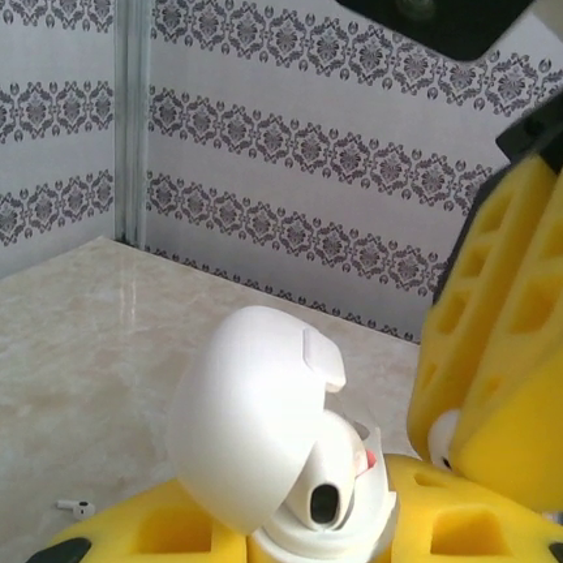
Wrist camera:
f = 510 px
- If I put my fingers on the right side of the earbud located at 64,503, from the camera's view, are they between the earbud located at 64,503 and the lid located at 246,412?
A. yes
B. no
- A
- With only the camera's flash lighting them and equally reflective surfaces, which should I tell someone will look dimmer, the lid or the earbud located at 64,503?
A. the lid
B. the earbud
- B
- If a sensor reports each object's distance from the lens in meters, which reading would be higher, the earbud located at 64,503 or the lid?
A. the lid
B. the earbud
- B
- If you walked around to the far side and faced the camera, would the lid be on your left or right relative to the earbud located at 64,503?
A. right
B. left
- B
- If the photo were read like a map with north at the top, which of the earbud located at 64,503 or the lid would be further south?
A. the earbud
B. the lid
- A
